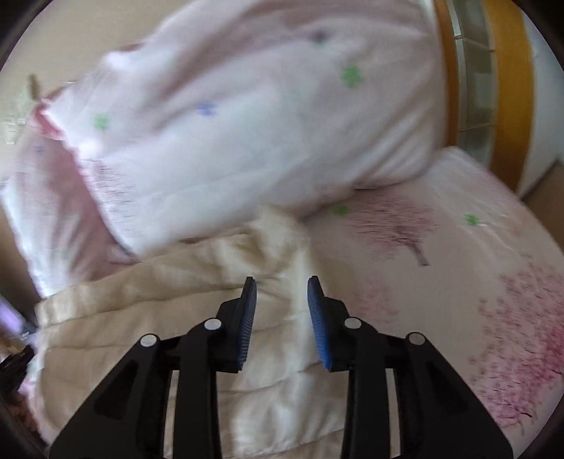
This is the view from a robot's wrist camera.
Query: Of the surface at x=409, y=144 and the surface at x=443, y=256, is the latter farther from the camera? True or false?
Result: false
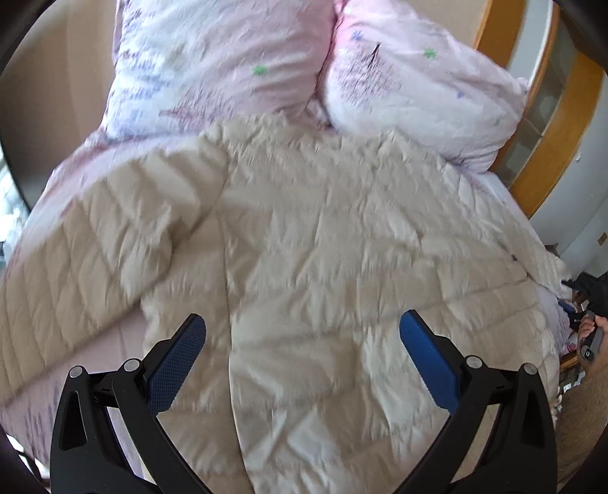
Query: Of the surface at x=245, y=399 and the surface at x=388, y=309, is the latter farther from the camera? True or false?
Result: true
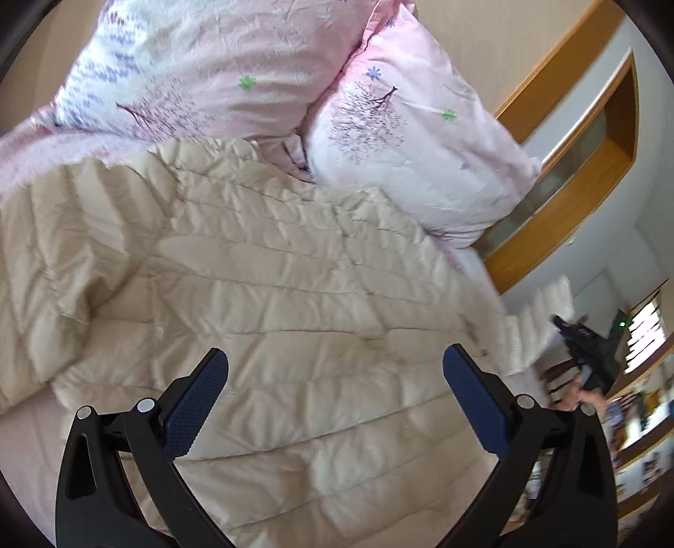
Query: Of the surface at x=462, y=382 and the surface at x=258, y=256, is the latter farther from the camera? True or false?
Result: true
